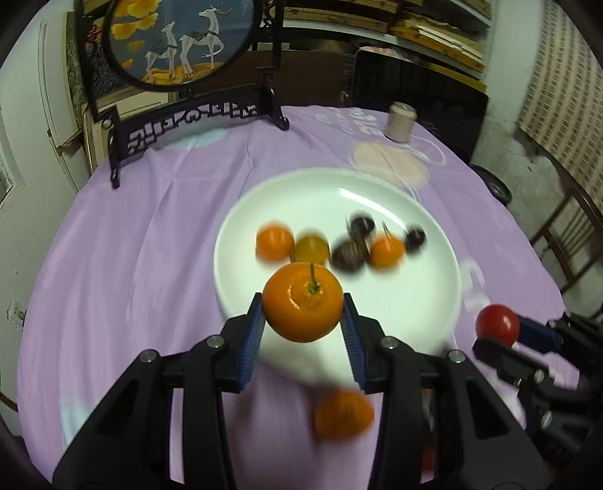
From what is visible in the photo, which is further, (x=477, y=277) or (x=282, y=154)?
(x=282, y=154)

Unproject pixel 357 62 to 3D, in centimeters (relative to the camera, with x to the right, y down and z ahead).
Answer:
(26.1, -82.9, 83.5)

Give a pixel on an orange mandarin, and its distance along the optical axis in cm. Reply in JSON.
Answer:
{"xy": [302, 302], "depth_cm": 9.6}

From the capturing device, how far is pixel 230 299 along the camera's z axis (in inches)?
7.03

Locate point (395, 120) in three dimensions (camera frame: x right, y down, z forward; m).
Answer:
(0.214, -0.272, 0.448)

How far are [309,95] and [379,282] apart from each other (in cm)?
109.1

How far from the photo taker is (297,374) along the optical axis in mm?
142

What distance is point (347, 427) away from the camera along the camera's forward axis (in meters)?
0.12

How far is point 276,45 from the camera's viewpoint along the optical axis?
0.36 metres

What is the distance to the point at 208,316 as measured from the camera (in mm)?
192

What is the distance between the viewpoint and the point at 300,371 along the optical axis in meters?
0.14

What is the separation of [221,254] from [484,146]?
1.77 m

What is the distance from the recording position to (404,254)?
0.23m

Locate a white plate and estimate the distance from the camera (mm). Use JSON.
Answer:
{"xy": [396, 302], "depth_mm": 214}

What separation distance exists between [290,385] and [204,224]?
0.21 metres

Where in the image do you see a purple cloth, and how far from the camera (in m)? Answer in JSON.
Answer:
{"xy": [132, 264], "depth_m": 0.217}

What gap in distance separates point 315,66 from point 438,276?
1114 mm

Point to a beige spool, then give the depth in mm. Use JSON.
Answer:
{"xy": [400, 123], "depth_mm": 445}

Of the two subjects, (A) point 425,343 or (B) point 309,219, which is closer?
(A) point 425,343

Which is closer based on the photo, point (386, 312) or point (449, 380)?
point (449, 380)

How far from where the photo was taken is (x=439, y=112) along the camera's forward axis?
3.367 ft
